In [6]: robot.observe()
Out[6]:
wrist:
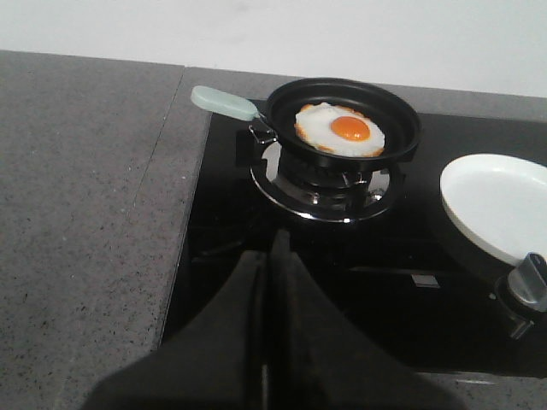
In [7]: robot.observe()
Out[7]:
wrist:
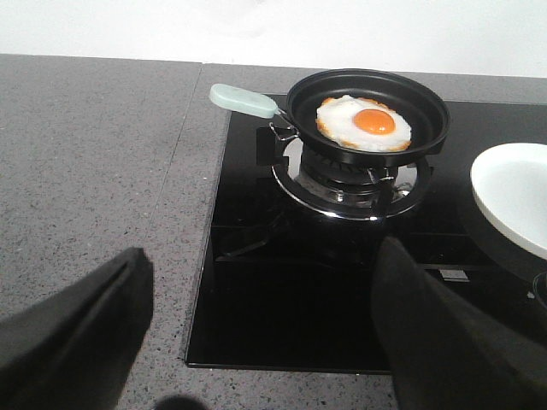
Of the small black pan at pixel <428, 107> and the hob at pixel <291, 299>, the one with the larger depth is the small black pan.
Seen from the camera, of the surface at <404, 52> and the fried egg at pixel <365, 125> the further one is the surface at <404, 52>.
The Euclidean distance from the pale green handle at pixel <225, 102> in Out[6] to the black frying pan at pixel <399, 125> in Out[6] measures nineteen centimetres.
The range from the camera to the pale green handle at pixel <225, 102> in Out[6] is thirty-nine centimetres.
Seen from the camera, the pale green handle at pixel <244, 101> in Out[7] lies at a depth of thirty-eight centimetres.
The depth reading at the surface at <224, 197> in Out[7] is forty-four centimetres.
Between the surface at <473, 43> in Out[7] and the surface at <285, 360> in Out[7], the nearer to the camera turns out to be the surface at <285, 360> in Out[7].
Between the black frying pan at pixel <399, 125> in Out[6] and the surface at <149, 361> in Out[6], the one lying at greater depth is the black frying pan at pixel <399, 125> in Out[6].
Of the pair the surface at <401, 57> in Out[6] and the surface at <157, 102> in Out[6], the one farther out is the surface at <401, 57> in Out[6].
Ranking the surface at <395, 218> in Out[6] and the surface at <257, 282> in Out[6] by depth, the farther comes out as the surface at <395, 218> in Out[6].
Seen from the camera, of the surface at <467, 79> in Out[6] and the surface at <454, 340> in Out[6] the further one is the surface at <467, 79> in Out[6].
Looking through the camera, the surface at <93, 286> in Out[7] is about nine centimetres away.
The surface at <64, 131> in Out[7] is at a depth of fifty-three centimetres.
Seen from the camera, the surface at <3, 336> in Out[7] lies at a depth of seven centimetres.
